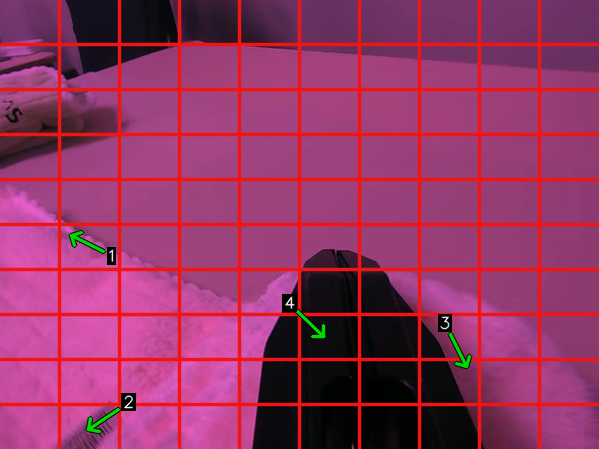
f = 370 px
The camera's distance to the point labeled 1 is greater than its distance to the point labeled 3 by 13.9 cm.
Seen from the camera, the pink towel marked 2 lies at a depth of 12.3 cm.
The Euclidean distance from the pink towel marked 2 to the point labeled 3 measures 12.1 cm.
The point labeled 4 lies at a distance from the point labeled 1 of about 21.3 cm.
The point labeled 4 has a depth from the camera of 6.2 cm.
